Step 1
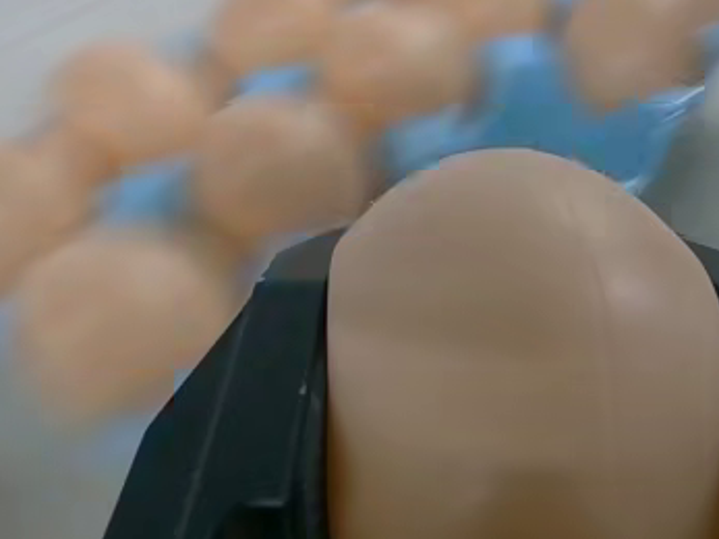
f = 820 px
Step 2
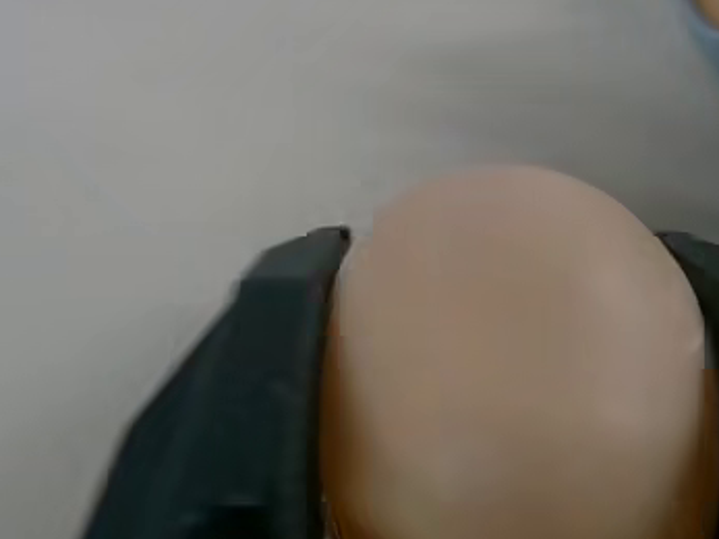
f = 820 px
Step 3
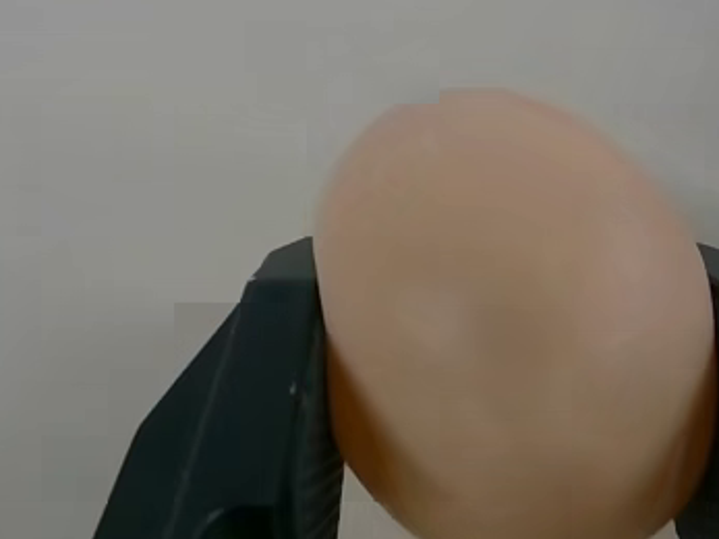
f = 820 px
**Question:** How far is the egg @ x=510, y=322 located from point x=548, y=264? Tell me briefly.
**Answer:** About 0.6 cm.

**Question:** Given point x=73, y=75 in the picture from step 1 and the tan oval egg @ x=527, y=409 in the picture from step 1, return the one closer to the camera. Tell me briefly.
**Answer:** The tan oval egg @ x=527, y=409 in the picture from step 1.

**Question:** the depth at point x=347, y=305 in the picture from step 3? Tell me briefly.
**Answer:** Roughly 7.3 cm.

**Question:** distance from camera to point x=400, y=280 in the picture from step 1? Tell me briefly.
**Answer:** Roughly 6.8 cm.

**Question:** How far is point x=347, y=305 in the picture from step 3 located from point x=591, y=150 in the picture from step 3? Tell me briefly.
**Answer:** ~2.8 cm

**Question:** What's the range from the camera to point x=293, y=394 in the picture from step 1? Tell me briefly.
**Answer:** Estimated at 6.5 cm.

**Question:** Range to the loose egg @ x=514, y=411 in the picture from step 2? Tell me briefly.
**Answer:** Close to 6.9 cm.

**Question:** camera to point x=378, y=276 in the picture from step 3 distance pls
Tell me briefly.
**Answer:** Somewhere near 7.2 cm.

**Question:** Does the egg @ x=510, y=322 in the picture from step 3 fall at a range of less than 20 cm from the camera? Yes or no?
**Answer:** yes

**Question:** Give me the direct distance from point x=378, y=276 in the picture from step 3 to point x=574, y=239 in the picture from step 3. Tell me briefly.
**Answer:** Estimated: 1.7 cm.

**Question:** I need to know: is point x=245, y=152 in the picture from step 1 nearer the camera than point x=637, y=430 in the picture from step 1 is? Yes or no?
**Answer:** no

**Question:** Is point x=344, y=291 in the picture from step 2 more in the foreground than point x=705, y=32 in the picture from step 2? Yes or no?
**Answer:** yes

